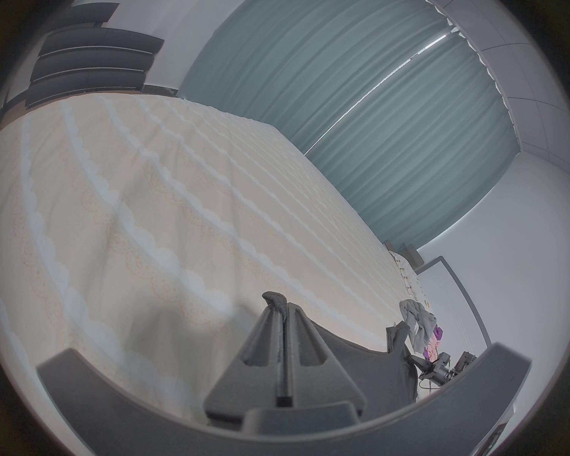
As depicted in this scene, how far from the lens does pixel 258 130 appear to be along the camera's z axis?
2.057ft

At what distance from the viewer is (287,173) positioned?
0.475 metres

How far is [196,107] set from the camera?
1.107ft

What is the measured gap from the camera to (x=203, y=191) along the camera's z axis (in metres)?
0.186

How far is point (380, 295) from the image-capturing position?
1.398 ft

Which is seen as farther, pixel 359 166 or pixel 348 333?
pixel 359 166

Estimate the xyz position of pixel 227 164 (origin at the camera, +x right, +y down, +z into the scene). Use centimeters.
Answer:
(-10.4, -12.0, 26.6)

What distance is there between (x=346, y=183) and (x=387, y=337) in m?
1.324

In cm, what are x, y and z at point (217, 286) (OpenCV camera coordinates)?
(-6.0, 5.3, 12.9)

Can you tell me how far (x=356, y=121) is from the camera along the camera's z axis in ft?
3.518

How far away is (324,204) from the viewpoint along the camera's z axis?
56.7cm

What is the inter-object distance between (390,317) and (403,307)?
237 millimetres

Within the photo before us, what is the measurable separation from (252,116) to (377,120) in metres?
1.131

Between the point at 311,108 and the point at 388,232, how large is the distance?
4.896 feet

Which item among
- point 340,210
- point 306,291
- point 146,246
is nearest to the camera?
point 146,246

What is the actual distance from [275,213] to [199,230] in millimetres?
149

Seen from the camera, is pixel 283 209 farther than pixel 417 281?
No

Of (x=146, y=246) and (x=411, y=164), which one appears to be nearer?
(x=146, y=246)

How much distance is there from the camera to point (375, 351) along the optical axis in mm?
229

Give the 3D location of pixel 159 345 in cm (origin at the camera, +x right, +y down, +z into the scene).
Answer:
(-8.4, 7.9, 7.0)

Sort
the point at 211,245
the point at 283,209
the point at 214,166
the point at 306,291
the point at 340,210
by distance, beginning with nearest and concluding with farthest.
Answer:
1. the point at 211,245
2. the point at 306,291
3. the point at 214,166
4. the point at 283,209
5. the point at 340,210

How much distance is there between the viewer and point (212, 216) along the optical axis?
17.4 centimetres

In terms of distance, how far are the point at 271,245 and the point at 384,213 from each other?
5.345ft
